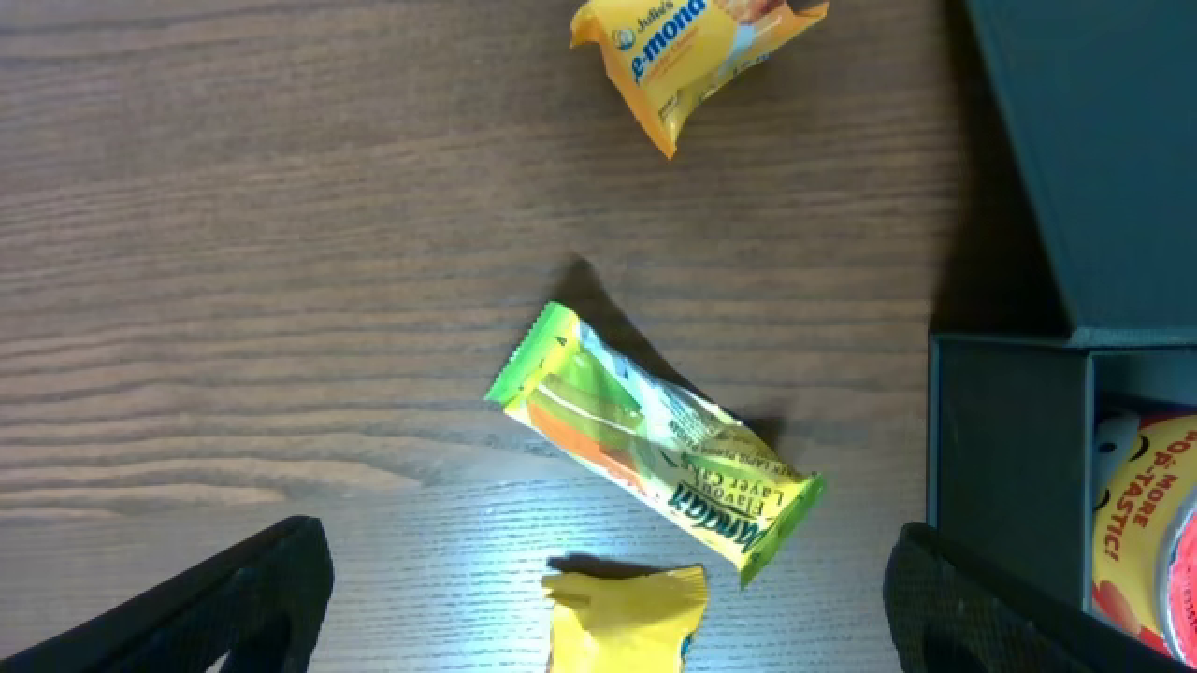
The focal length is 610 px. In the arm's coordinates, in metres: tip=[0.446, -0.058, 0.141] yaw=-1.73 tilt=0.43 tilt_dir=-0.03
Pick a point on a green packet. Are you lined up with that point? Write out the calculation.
Green packet: pixel (653, 443)
Going straight down, the gripper lands at: (619, 422)
Error right in the picture ≈ 0.012 m
Error up in the picture ≈ -0.008 m
Picture right, in the arm's axes = (cos(yaw), sin(yaw)) = (cos(-1.73), sin(-1.73)) = (-0.159, -0.987)
Picture up, in the arm's axes = (-sin(yaw), cos(yaw)) = (0.987, -0.159)
Move = error right * picture right + error up * picture up = 0.012 * (-0.159, -0.987) + (-0.008) * (0.987, -0.159) = (-0.010, -0.011) m
Target = tip + move = (0.446, -0.058) + (-0.010, -0.011) = (0.436, -0.069) m
Distance to move = sqrt((-0.010)^2 + (-0.011)^2) = 0.015 m
Lined up (within 0.02 m)? 0.015 < 0.02, so yes
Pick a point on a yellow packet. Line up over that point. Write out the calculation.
Yellow packet: pixel (629, 612)
Going straight down, the gripper lands at: (619, 422)
Error right in the picture ≈ 0.005 m
Error up in the picture ≈ -0.073 m
Picture right, in the arm's axes = (cos(yaw), sin(yaw)) = (cos(-1.73), sin(-1.73)) = (-0.159, -0.987)
Picture up, in the arm's axes = (-sin(yaw), cos(yaw)) = (0.987, -0.159)
Move = error right * picture right + error up * picture up = 0.005 * (-0.159, -0.987) + (-0.073) * (0.987, -0.159) = (-0.073, 0.007) m
Target = tip + move = (0.446, -0.058) + (-0.073, 0.007) = (0.373, -0.051) m
Distance to move = sqrt((-0.073)^2 + 0.007^2) = 0.073 m
Already lined up (within 0.02 m)? 0.073 >= 0.02, so no
